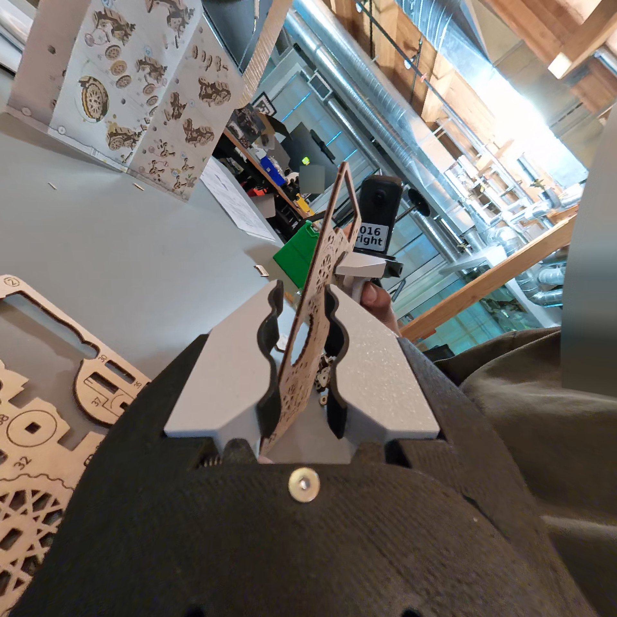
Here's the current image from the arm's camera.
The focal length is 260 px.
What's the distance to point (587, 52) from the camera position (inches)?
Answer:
It's 78.5 in away.
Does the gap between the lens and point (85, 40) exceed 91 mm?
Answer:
Yes.
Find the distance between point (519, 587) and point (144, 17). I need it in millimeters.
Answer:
Roughly 347 mm in a straight line.
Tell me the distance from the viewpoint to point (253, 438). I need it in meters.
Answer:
0.071 m or so.
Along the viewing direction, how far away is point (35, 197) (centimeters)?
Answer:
I'd say 15.7 cm.
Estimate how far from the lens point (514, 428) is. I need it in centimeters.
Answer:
Around 23.7 cm.
